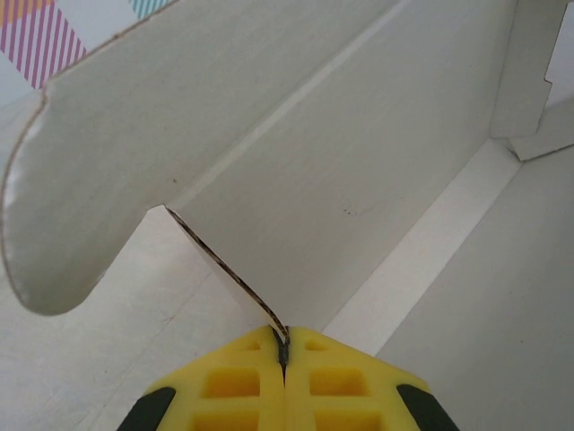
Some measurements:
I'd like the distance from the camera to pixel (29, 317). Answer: Maybe 230 millimeters.
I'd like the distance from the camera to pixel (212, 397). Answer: Maybe 71 millimeters.
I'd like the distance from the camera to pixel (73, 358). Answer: Maybe 203 millimeters.
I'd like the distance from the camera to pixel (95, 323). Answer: Maybe 215 millimeters.
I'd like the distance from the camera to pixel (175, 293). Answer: Maybe 216 millimeters.
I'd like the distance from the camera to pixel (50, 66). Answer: Maybe 474 millimeters.
